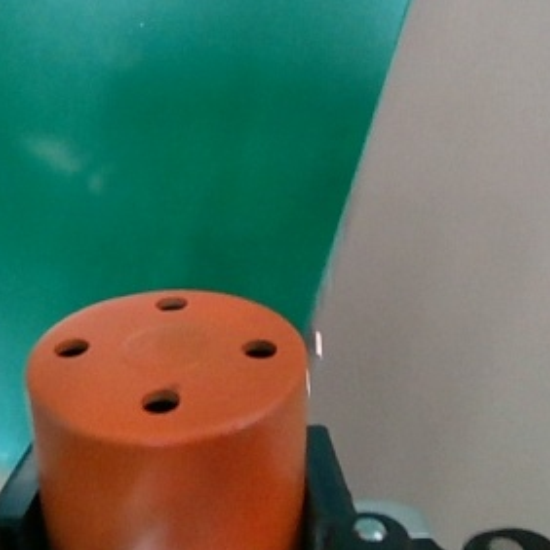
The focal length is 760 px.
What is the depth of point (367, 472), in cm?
35.5
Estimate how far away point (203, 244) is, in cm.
25.0
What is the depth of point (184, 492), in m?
0.102
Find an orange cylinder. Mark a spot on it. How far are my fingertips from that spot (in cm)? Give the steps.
Where the fingertips would meet: pixel (184, 465), depth ≈ 16.4 cm
Orange cylinder: pixel (168, 394), depth ≈ 11.0 cm
Ahead = object depth − fingertip depth = 11.0 − 16.4 = -5.4 cm
Right of the fingertips ≈ 0.1 cm
Down from the fingertips ≈ -3.1 cm
Total distance = √(ahead² + right² + down²) = √((-5.4)² + 0.1² + (-3.1)²) = 6.2 cm
